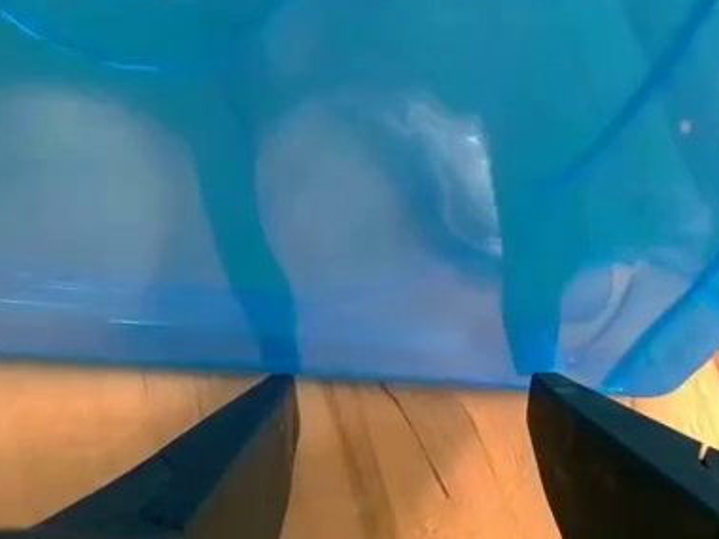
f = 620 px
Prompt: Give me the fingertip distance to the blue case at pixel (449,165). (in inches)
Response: 1.9 inches

